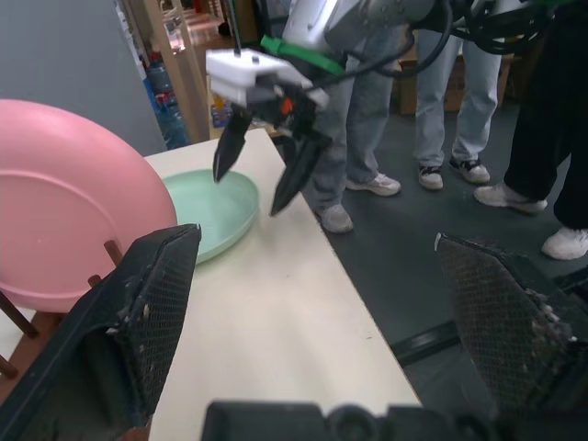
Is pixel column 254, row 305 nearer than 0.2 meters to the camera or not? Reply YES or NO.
NO
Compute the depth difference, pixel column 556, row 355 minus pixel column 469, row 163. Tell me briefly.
Around -1.448 meters, I think.
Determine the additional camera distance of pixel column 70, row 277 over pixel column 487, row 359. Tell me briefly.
0.161 meters.
